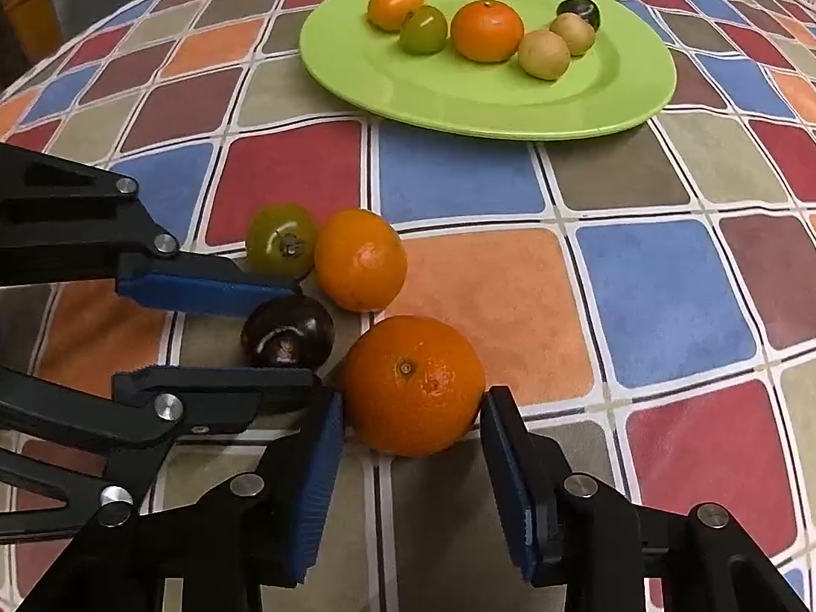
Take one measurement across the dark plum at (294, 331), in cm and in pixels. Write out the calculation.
Physical size ≈ 2.8 cm
Edges: (243, 326), (334, 335)
Apparent size = sqrt((334 - 243)^2 + (335 - 326)^2) = 91 px
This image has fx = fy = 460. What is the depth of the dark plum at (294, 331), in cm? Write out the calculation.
Distance = focal length * physical size / apparent size = 460 * 2.8 / 91 = 14.2 cm
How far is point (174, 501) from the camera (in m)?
0.121
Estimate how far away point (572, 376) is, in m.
0.142
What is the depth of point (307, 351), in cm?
13.1
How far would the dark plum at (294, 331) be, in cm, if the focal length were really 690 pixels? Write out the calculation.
Distance = focal length * physical size / apparent size = 690 * 2.8 / 91 = 21.2 cm
